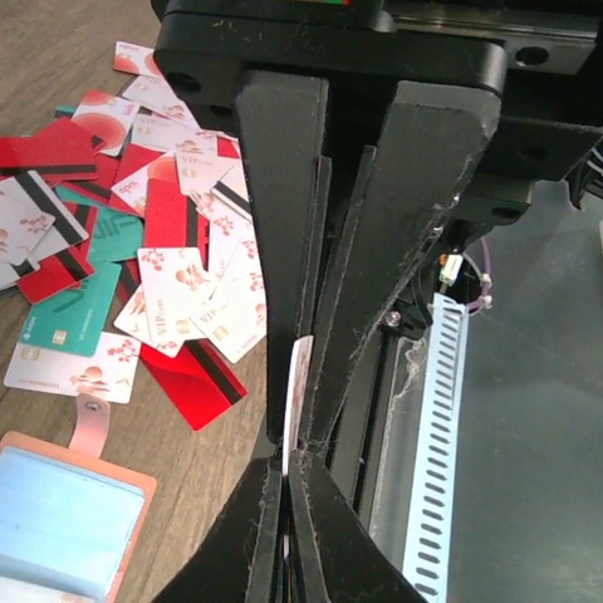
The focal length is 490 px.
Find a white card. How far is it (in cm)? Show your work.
Position in the image: (103, 113)
Opposite edges: (77, 108), (128, 132)
Size in the image = √((128 - 77)² + (132 - 108)²) = 56 px
Physical size ≈ 5.5 cm
Distance from the camera = focal length × physical size / size in the image = 490 × 5.5 / 56 = 48.1 cm
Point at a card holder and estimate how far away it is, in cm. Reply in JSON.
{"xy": [47, 528], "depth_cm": 29.6}
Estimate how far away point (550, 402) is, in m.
0.492
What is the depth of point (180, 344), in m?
0.394
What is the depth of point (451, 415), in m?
0.445
